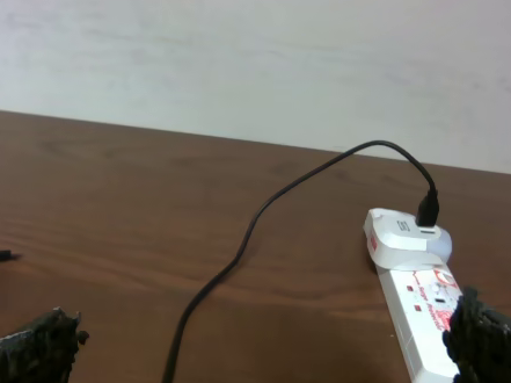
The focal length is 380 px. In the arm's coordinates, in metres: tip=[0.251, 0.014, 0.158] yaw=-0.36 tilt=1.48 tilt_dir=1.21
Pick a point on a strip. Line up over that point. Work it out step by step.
Strip: at (420, 309)
Where the gripper would land: below the image
Gap right in the image ≈ 0.143 m
Gap up in the image ≈ 0.153 m
Image right, in the arm's axes = (cos(yaw), sin(yaw)) = (cos(-0.36), sin(-0.36)) = (0.936, -0.352)
Image up, in the arm's axes = (-sin(yaw), cos(yaw)) = (0.352, 0.936)
Move = gap right × image right + gap up × image up = 0.143 × (0.936, -0.352) + 0.153 × (0.352, 0.936) = (0.188, 0.093) m
Target = tip + move = (0.251, 0.014) + (0.188, 0.093) = (0.439, 0.107) m
Distance to move = √(0.188² + 0.093²) = 0.210 m
Lined up already (within 0.02 m)? 0.210 ≥ 0.02, so no
